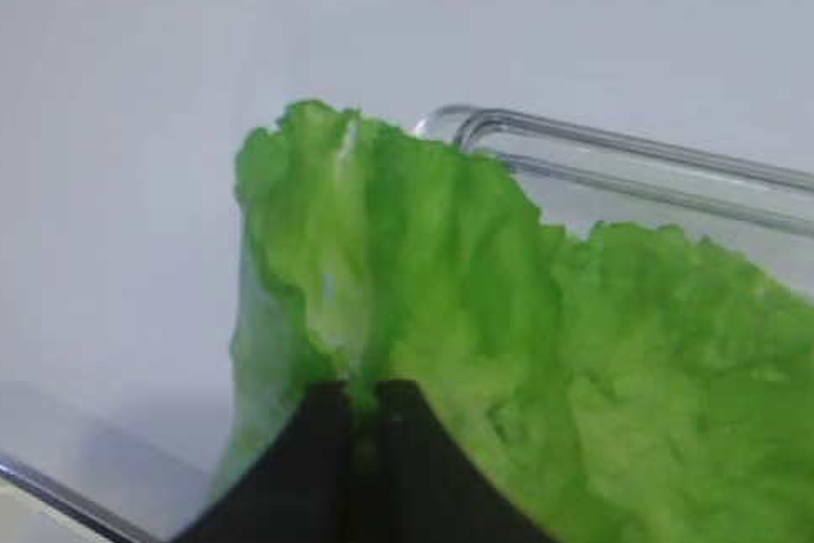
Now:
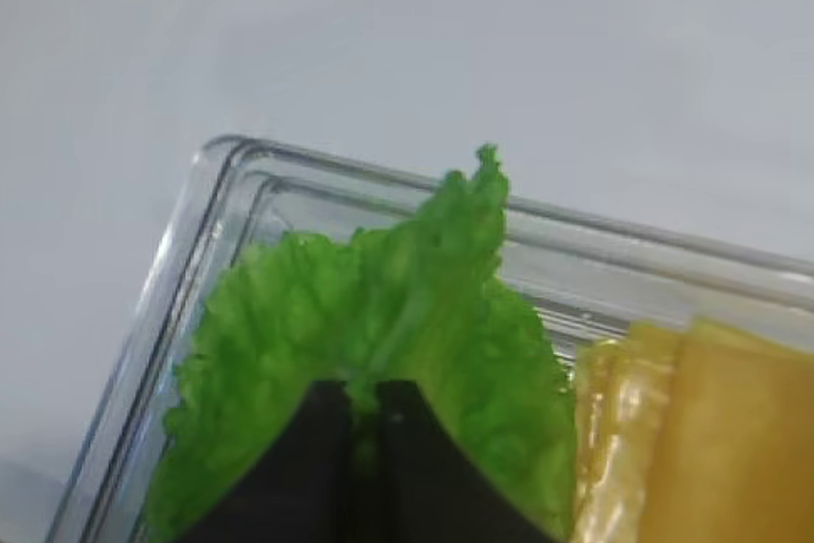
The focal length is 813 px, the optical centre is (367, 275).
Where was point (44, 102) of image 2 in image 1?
[218, 73]
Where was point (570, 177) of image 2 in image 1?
out of view
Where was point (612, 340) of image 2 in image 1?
out of view
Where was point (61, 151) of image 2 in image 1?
[235, 125]
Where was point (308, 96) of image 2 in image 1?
[513, 60]
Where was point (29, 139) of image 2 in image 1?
[202, 113]
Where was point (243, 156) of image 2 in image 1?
[474, 129]
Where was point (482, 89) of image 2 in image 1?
[733, 47]
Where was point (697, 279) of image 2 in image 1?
out of view
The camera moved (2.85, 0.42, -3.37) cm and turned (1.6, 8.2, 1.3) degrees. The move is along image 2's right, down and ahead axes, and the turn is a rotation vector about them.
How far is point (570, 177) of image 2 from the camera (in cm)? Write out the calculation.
Same point in image 1: out of view, so can't triangulate
Depth ≈ 26.6 cm
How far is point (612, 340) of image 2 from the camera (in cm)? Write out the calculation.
Same point in image 1: out of view, so can't triangulate
Depth ≈ 22.6 cm
